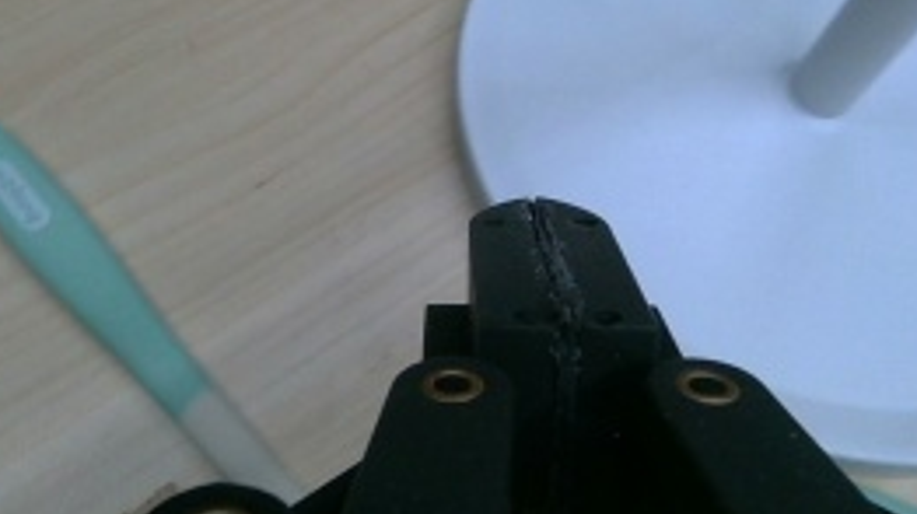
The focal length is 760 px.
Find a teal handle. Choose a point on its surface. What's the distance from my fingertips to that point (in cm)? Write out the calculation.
Where the fingertips would meet: pixel (530, 267), depth ≈ 11.4 cm
Teal handle: pixel (40, 222), depth ≈ 19.0 cm
Forward = object depth - fingertip depth = 19.0 - 11.4 = 7.6 cm
Right of the fingertips ≈ -11.6 cm
Down from the fingertips ≈ -0.6 cm
Distance = sqrt(forward^2 + right^2 + down^2) = sqrt(7.6^2 + (-11.6)^2 + (-0.6)^2) = 13.9 cm
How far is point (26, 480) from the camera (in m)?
0.164
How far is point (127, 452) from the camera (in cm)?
16.8
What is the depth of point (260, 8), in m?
0.232
